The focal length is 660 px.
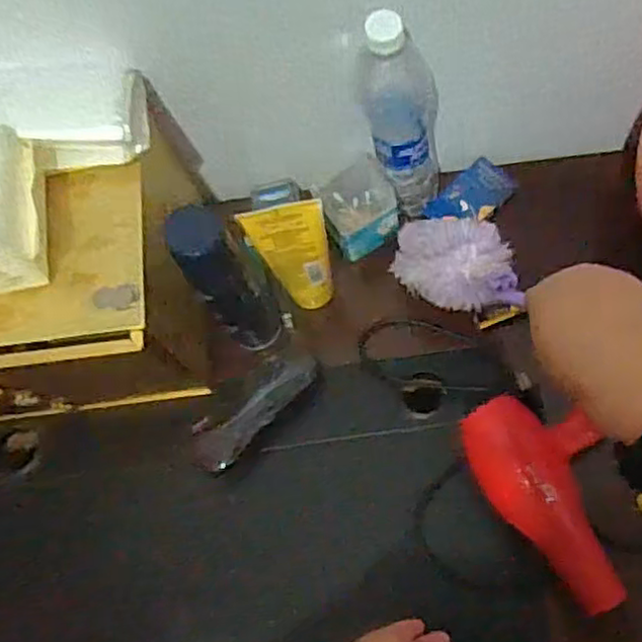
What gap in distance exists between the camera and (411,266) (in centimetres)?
68.3

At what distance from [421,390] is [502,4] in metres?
0.572

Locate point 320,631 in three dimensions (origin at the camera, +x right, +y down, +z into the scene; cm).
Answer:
(-0.1, 30.5, 61.9)

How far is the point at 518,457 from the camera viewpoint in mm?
576

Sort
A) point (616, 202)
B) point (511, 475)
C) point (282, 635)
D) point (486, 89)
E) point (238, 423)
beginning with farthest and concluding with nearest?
point (486, 89)
point (616, 202)
point (238, 423)
point (282, 635)
point (511, 475)

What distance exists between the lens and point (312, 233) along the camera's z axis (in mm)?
656

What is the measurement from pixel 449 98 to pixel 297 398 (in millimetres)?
527

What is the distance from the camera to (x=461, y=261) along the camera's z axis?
60.9cm

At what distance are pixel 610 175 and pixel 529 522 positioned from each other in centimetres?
48.1

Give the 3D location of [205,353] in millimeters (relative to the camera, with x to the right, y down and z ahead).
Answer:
(-113, 41, 730)

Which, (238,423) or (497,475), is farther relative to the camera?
(238,423)

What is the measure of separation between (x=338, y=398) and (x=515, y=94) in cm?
53.5

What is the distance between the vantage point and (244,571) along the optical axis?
654mm

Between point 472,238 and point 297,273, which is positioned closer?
point 472,238

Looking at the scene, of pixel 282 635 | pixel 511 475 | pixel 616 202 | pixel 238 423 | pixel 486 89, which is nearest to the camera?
pixel 511 475

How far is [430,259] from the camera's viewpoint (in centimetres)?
64.6

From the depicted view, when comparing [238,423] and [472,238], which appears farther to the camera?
[238,423]

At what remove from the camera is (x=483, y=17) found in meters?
0.975

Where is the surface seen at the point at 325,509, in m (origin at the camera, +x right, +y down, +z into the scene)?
(0.006, 0.195, 0.665)

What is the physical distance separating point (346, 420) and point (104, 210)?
0.285 m

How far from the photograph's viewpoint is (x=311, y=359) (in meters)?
0.710

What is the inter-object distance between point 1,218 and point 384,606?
0.461m

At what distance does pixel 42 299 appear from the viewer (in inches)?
24.08
